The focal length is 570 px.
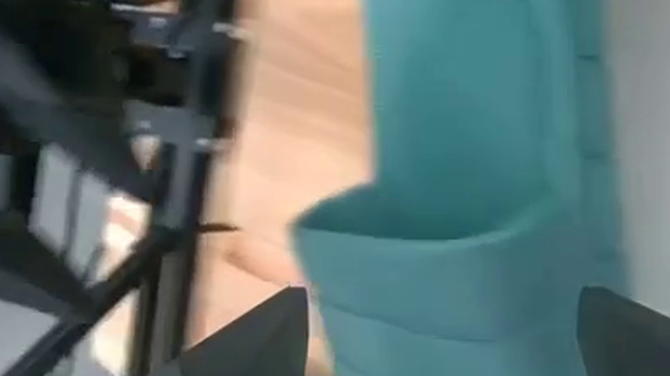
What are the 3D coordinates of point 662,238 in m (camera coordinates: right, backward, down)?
(0.094, -0.152, 0.014)

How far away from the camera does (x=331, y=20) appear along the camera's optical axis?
0.27m

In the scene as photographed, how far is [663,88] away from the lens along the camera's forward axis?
0.509ft

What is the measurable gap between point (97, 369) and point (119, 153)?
2.031ft

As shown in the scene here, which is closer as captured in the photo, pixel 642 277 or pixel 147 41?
pixel 642 277

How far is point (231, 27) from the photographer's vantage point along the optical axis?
54.4cm

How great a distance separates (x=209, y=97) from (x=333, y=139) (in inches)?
12.10

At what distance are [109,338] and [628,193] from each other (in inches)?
26.03

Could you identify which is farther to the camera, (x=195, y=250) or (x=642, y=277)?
(x=195, y=250)

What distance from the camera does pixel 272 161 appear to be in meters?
0.30

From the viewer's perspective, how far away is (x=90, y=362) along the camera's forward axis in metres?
0.72

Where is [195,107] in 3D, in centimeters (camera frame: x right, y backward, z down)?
(-12.9, -55.1, -7.5)

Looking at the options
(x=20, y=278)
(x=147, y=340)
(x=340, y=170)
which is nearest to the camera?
(x=20, y=278)

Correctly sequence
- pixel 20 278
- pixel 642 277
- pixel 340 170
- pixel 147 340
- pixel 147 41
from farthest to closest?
1. pixel 147 340
2. pixel 147 41
3. pixel 340 170
4. pixel 20 278
5. pixel 642 277

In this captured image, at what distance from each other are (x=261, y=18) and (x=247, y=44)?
253 mm

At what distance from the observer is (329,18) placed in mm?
275

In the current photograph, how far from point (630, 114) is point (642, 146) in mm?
10

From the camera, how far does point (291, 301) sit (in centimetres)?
9.7

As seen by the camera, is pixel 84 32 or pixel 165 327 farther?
pixel 165 327

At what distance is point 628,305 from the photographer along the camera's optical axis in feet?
0.29

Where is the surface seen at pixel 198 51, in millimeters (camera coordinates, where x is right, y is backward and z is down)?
(-124, -544, -126)

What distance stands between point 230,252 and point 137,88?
0.569ft

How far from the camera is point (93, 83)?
0.647 feet
